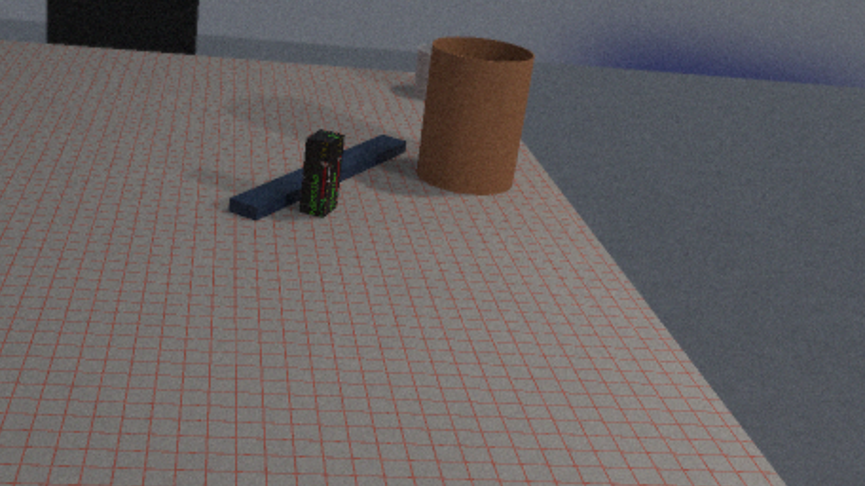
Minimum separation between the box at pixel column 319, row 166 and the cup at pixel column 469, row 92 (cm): 9
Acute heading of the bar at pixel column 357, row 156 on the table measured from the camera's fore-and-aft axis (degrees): 24
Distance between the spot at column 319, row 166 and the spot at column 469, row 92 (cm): 13
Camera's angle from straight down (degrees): 68
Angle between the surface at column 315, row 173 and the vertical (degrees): 0
